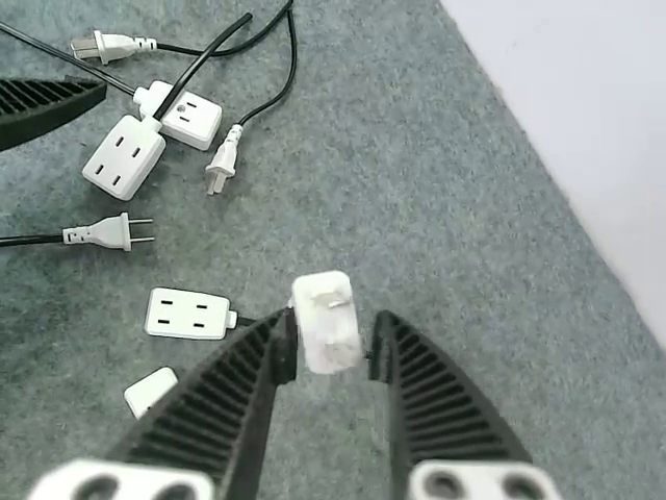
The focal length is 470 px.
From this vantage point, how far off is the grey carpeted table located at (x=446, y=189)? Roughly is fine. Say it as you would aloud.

Forty-three centimetres.

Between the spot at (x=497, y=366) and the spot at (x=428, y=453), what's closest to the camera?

The spot at (x=428, y=453).

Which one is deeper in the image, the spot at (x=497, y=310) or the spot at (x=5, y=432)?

The spot at (x=497, y=310).

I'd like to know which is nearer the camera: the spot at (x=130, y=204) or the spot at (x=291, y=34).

The spot at (x=130, y=204).

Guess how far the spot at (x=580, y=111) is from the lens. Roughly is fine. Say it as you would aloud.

Forty centimetres.

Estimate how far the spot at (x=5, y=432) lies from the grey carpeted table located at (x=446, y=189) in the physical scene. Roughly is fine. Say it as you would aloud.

Thirty-seven centimetres.

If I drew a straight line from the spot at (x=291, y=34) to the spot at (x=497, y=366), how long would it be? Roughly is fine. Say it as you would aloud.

Thirty-three centimetres.

